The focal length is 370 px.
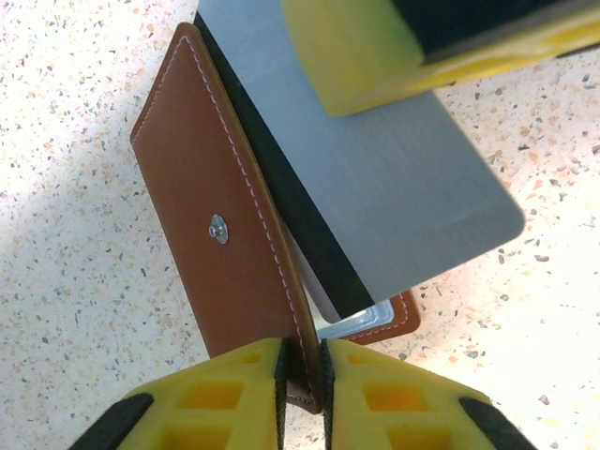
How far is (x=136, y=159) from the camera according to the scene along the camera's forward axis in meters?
0.15

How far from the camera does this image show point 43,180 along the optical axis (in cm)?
18.2

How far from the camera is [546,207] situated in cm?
11.6

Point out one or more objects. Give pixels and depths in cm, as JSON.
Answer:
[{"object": "brown leather card holder", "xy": [212, 225], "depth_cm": 10.9}, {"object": "grey credit card", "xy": [394, 197], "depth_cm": 7.9}]

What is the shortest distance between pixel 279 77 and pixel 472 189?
0.05m

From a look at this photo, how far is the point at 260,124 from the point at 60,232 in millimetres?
145

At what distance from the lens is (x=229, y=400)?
71mm

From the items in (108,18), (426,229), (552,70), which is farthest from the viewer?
(108,18)

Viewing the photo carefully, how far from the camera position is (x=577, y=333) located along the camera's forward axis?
0.11 metres

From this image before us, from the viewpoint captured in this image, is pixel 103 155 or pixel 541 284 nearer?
pixel 541 284

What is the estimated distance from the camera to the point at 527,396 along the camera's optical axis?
4.68 inches

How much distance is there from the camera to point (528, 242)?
0.12m

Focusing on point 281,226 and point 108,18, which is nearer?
point 281,226

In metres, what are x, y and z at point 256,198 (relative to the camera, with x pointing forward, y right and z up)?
(0.087, -0.010, 0.006)

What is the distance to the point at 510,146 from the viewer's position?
11.8 centimetres

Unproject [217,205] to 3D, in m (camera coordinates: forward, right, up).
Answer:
(0.104, -0.024, 0.005)

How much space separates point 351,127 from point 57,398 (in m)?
0.20

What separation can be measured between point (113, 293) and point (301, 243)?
0.408 feet
